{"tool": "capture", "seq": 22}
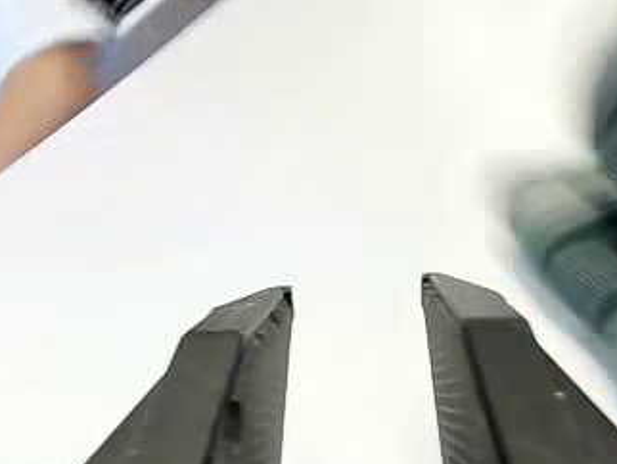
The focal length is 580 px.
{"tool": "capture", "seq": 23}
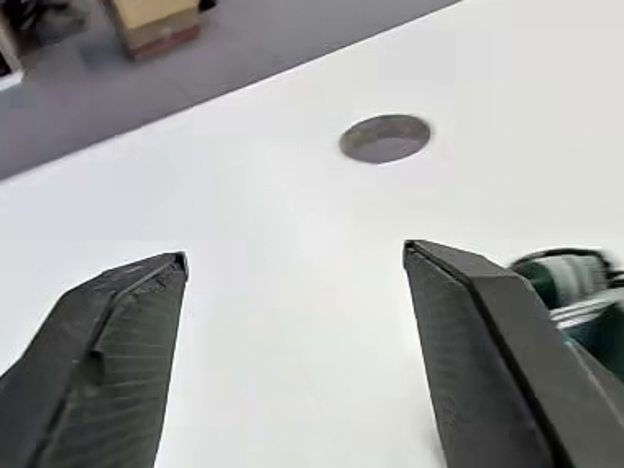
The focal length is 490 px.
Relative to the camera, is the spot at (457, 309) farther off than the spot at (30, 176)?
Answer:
nope
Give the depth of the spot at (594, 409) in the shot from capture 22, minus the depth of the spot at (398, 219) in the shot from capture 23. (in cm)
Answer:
-22 cm
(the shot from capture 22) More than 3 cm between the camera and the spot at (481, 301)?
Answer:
yep
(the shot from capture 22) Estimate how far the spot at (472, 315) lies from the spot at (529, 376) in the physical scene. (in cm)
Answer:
1 cm
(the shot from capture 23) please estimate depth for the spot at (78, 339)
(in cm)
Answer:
6 cm
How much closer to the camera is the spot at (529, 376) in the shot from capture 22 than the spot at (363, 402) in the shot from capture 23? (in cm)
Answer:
13 cm
